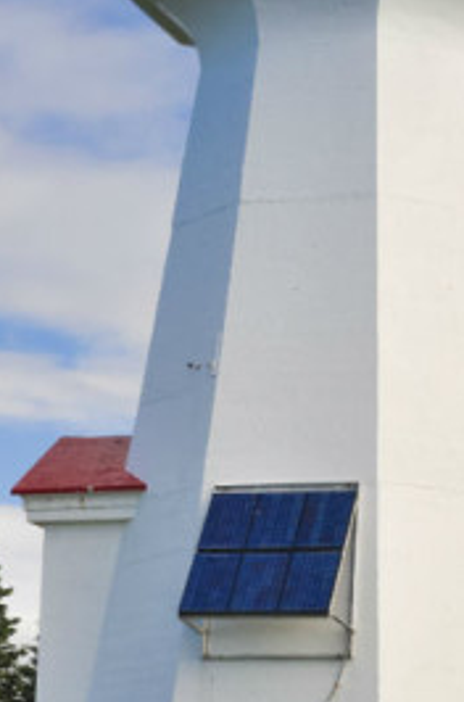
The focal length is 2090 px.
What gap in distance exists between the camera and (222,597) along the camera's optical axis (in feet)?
69.8

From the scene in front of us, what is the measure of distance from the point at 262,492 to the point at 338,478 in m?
0.82

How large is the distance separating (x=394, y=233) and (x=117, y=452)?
161 inches

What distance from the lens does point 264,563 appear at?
21.2 meters

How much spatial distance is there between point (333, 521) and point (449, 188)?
4078 millimetres

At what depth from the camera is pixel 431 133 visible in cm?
2294

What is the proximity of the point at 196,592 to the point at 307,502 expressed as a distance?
144 centimetres

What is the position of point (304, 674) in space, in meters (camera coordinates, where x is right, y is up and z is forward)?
(0.73, -3.22, 21.13)

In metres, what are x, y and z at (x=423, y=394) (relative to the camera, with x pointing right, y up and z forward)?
(2.01, -0.46, 21.97)

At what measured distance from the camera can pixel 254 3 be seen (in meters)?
23.3

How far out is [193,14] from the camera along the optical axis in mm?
24347

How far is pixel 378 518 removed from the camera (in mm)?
21373

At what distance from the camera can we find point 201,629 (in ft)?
70.8

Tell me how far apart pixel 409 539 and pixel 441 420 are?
137 cm

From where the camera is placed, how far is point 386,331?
2203 centimetres

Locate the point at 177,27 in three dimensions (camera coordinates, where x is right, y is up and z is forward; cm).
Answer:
(-65, 388, 2497)

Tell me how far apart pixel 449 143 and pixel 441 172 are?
374 mm

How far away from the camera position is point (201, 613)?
21306 mm
